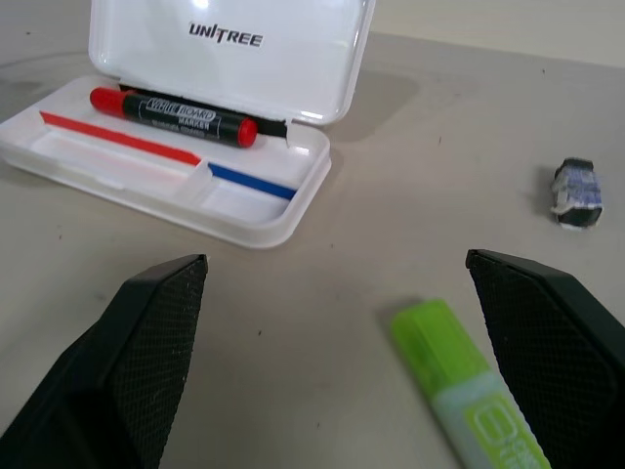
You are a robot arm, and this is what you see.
Compute the depth difference, the surface at x=44, y=95 minus the surface at x=254, y=22.
(A) 8.2 cm (B) 11.6 cm (C) 4.1 cm (D) 5.8 cm
(D) 5.8 cm
I want to know how far the surface at x=143, y=345 is from the camera.
(A) 12.6 cm (B) 6.4 cm
(B) 6.4 cm
Tell me the distance from the viewpoint to the surface at x=529, y=392.
(A) 13.8 cm (B) 4.1 cm (C) 25.3 cm (D) 7.5 cm
(D) 7.5 cm
